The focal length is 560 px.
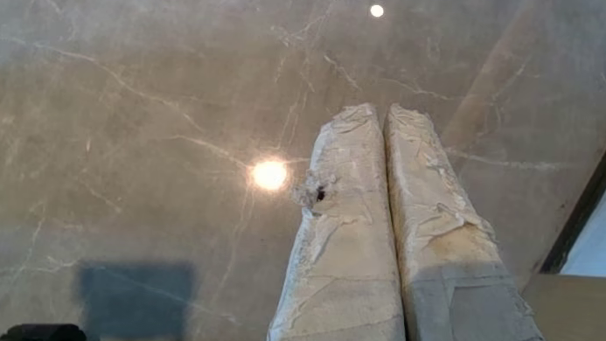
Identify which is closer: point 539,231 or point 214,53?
point 539,231

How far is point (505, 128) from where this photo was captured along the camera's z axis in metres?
0.680

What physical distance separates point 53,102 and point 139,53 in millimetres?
124

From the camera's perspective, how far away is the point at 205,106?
2.335ft

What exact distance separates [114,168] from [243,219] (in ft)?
0.573

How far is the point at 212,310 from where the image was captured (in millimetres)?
669

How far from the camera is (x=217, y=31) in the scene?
728 millimetres

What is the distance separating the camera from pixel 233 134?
703 mm

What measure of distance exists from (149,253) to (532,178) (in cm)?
46.9

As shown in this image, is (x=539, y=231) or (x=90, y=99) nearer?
(x=539, y=231)

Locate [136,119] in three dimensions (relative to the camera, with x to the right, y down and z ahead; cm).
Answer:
(-21.0, -6.5, 71.6)

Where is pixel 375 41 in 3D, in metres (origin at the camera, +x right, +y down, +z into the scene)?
(0.090, -0.164, 0.711)

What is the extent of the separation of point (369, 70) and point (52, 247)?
0.444 m

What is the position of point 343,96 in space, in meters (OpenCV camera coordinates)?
(0.048, -0.093, 0.702)

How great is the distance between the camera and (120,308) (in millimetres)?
678

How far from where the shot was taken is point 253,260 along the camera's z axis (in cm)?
67.5

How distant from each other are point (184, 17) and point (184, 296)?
13.91 inches

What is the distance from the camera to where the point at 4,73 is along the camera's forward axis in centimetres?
74.0

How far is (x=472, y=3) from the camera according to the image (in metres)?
0.710

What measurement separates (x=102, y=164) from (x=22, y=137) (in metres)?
0.112
